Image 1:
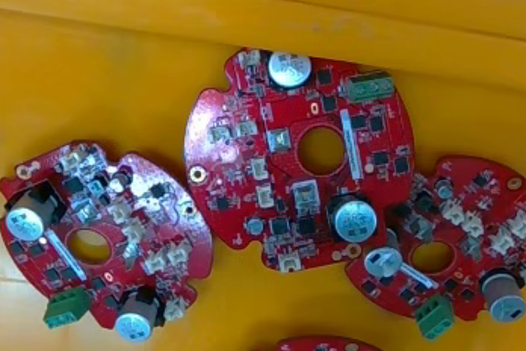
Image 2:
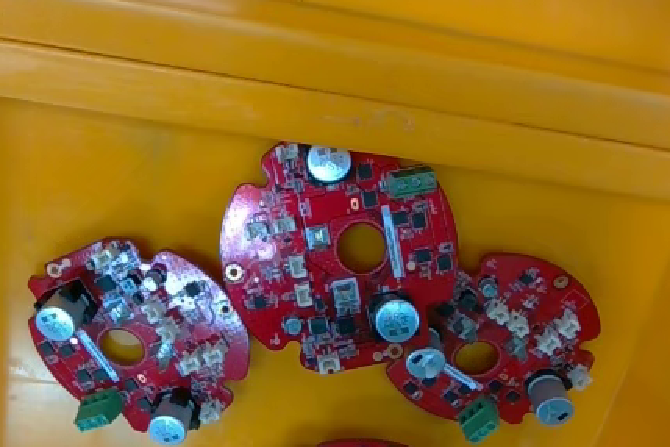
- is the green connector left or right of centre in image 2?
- Right
